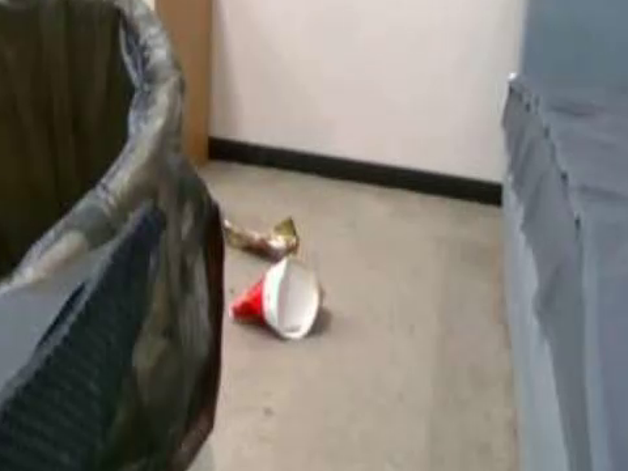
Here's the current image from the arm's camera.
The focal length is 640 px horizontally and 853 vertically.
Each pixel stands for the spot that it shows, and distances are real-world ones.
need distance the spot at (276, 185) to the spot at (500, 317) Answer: ~0.7 m
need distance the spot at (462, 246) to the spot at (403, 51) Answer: ~0.4 m
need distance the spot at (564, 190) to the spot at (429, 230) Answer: ~0.9 m
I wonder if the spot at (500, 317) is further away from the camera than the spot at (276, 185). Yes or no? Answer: no
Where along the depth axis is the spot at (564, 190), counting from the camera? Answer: ~0.5 m
